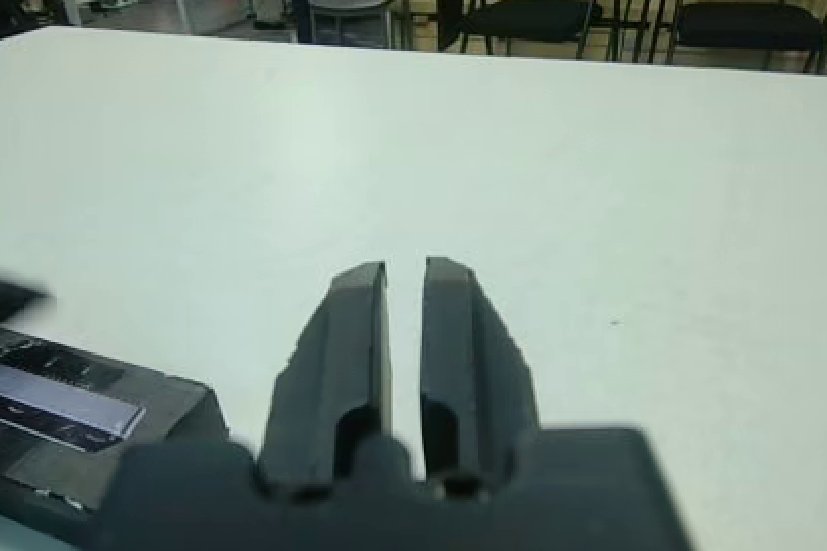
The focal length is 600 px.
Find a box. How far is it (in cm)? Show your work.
Pixel: (19, 422)
Edges: (15, 519), (62, 347)
Size in the image = √((62 − 15)² + (519 − 347)²) = 178 px
Physical size ≈ 6.2 cm
Depth = focal length × physical size ÷ size in the image = 600 × 6.2 ÷ 178 = 20.9 cm
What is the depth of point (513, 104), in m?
0.502
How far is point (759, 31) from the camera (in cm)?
197.0
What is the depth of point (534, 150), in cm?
42.0
